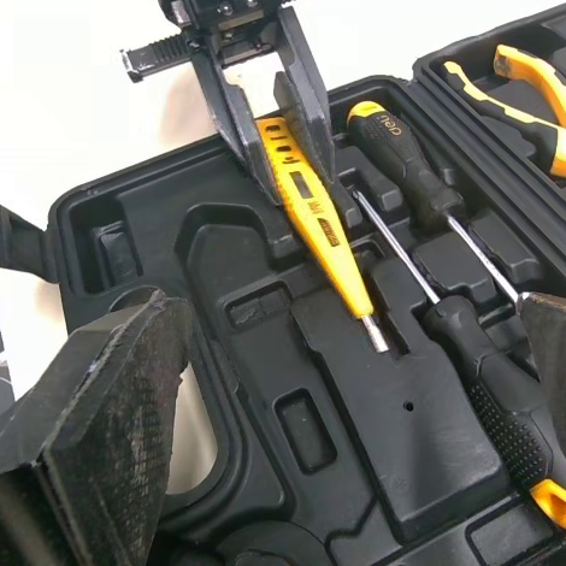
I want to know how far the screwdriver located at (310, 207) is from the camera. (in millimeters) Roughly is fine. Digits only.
197
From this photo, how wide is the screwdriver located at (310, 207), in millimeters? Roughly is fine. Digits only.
16
